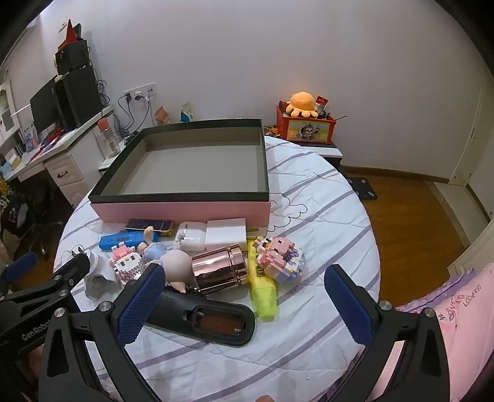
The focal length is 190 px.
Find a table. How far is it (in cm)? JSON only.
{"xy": [324, 216], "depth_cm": 26.2}
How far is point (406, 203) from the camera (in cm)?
122.4
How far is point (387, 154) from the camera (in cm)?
130.6
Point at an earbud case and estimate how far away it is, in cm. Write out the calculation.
Position in the image: (191, 238)
Endpoints: (175, 235), (205, 237)
Size in pixels = √((205 - 175)² + (237 - 235)²) = 30 px
Physical size ≈ 3.7 cm
Distance = focal length × physical size / size in pixels = 190 × 3.7 / 30 = 23.4 cm
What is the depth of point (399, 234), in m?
1.03
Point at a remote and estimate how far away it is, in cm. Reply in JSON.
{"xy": [213, 318], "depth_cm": 16.7}
